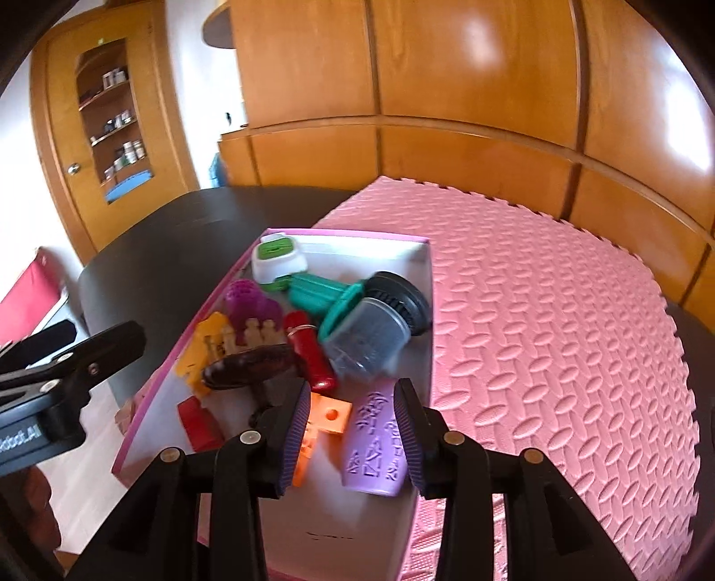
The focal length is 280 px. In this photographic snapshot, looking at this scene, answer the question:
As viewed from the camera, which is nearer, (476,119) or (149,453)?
(149,453)

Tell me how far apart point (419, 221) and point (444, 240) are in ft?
0.186

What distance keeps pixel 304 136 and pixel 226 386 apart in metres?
0.600

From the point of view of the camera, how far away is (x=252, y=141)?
616 mm

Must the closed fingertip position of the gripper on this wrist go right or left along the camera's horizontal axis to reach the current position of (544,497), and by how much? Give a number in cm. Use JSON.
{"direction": "right", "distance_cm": 5.1}

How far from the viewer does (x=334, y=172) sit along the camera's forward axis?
0.575m

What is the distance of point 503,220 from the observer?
0.367 meters

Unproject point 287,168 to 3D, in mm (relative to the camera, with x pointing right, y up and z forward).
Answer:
(-167, 370, 628)

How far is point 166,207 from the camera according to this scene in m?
0.739

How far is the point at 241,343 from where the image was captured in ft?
0.646

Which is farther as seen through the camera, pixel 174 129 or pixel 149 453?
pixel 174 129

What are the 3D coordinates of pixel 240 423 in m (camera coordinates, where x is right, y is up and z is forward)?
(-0.079, -0.078, 0.171)

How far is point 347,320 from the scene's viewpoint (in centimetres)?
18.3

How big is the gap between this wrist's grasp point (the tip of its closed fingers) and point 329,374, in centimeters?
4.8

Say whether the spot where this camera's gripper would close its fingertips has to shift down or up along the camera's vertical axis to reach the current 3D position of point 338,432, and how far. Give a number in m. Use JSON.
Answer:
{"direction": "down", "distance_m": 0.034}

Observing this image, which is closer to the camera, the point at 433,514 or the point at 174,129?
the point at 433,514

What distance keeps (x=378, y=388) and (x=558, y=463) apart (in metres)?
0.148

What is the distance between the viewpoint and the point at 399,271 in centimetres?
28.1

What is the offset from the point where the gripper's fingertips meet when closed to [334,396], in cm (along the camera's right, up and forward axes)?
(-1.3, -2.2, 5.4)

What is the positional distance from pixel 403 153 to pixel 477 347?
1.400ft

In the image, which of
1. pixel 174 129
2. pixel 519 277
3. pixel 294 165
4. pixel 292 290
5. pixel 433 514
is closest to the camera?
pixel 433 514

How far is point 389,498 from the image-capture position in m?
0.133

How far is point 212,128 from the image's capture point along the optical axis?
4.118 ft

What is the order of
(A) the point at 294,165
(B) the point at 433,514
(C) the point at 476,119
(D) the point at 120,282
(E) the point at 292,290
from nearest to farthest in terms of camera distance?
(B) the point at 433,514, (E) the point at 292,290, (C) the point at 476,119, (D) the point at 120,282, (A) the point at 294,165

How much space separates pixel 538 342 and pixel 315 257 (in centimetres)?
25.0

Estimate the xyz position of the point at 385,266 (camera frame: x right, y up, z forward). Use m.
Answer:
(0.036, 0.048, 0.288)

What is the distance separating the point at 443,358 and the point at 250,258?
21.7 centimetres
